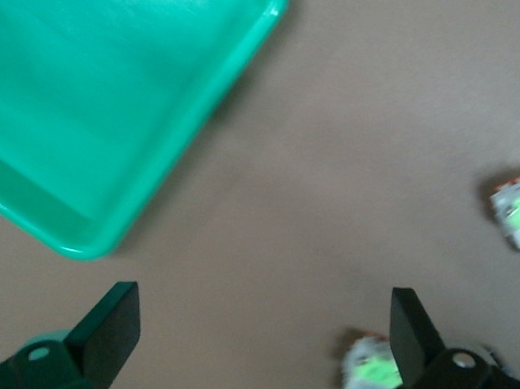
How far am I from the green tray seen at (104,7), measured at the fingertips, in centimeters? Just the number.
22.7
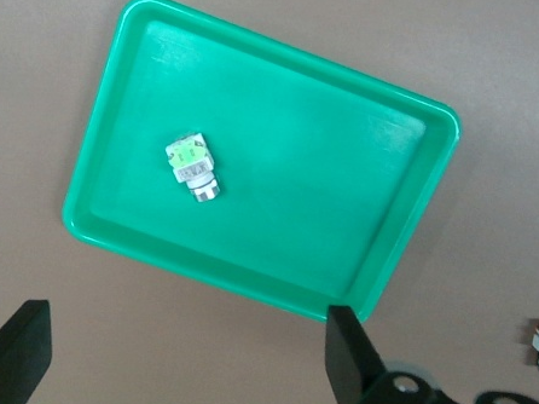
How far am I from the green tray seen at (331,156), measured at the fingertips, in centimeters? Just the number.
34.0
